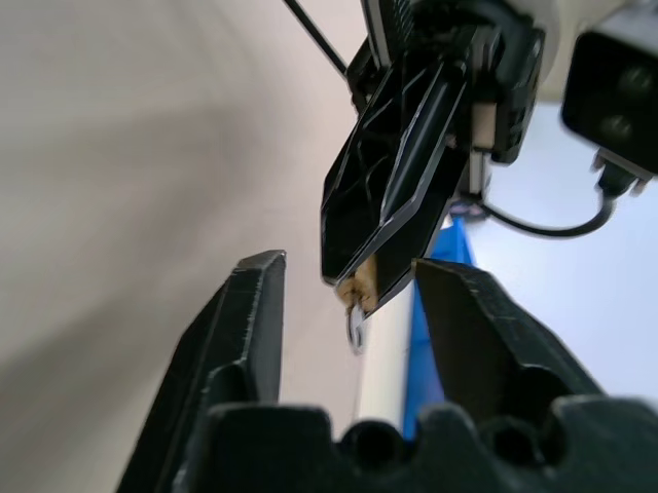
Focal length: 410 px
Prompt: Need depth of the spot at pixel (445,41) from the camera. Roughly is fine.
Response: About 11 cm

Prompt: Depth comparison between the spot at pixel (417,130) and the spot at pixel (475,418): which is farther?
Response: The spot at pixel (417,130)

Prompt: Are the camera and the spot at pixel (655,62) separated by more than 4.2 cm?
Response: Yep

